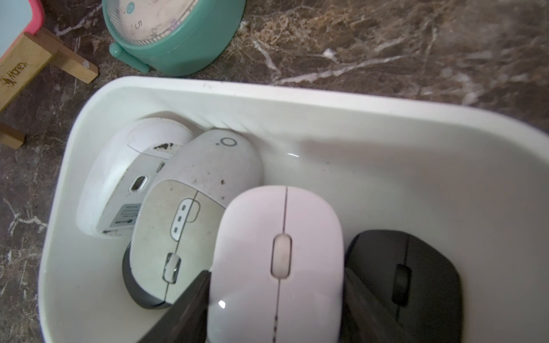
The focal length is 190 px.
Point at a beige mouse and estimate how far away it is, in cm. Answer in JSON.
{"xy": [190, 214], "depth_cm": 10.6}
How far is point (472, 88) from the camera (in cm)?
11.4
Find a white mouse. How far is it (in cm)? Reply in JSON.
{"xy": [279, 237], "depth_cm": 8.2}
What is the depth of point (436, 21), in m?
0.12
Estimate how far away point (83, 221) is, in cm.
12.8
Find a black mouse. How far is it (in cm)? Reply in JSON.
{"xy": [407, 273], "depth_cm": 9.6}
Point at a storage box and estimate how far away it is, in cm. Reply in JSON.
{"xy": [297, 97], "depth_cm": 7.9}
